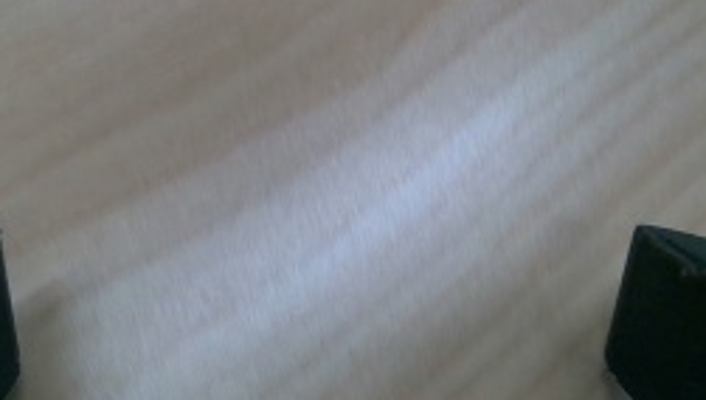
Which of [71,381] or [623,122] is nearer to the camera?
[71,381]

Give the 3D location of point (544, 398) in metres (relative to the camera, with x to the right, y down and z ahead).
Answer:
(0.030, 0.032, 0.099)

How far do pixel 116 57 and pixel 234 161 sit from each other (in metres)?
0.033

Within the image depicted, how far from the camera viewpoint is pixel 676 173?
0.121m

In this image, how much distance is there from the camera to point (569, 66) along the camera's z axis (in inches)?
5.09

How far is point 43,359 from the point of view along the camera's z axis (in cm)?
9.1

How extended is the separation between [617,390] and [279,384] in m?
0.054

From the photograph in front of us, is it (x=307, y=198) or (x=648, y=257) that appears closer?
(x=648, y=257)

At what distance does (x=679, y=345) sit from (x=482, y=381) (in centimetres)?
3.0

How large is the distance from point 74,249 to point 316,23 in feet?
0.213

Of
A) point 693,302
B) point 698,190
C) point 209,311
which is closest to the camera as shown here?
point 693,302

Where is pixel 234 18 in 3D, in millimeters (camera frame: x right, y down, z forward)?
(-24, -37, 125)

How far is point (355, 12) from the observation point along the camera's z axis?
0.422ft

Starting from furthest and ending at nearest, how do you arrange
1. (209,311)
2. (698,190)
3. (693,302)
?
(698,190) > (209,311) > (693,302)

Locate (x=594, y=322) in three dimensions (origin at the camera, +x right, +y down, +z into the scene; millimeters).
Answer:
(40, 21, 106)

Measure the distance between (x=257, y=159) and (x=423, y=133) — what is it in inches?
1.23

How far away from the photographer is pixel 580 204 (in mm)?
116

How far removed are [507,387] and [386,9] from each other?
0.253 ft

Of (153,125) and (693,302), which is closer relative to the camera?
(693,302)

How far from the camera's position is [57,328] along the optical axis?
93mm

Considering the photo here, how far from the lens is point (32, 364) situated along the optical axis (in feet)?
0.296

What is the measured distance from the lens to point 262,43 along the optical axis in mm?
123

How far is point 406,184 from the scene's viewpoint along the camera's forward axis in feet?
0.370
